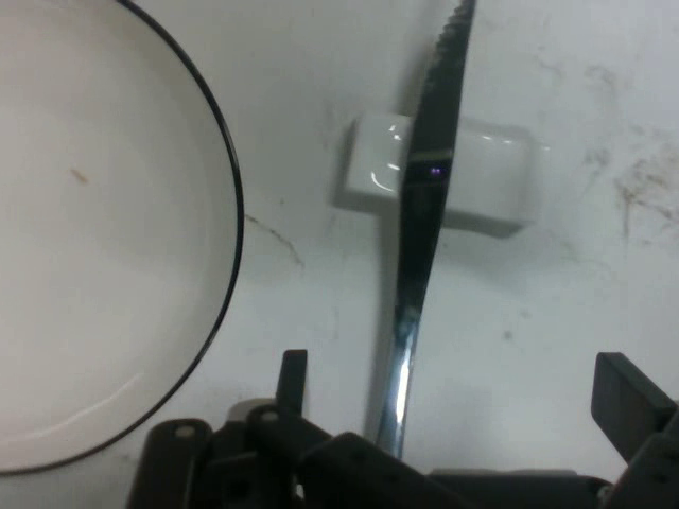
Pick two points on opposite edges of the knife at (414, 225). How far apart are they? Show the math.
Real span ≈ 1.5 cm
Opposite edges: (400, 223), (440, 229)
Span in the image = √((440 - 400)² + (229 - 223)²) = 40 px
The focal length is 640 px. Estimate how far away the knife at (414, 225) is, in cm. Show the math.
Distance = focal length × real span / span in the image = 640 × 1.5 / 40 = 24.0 cm
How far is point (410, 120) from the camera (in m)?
0.24
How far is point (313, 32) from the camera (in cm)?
24.7
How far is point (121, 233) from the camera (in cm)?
24.6
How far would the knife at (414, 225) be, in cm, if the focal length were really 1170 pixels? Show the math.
Distance = focal length × real span / span in the image = 1170 × 1.5 / 40 = 43.9 cm
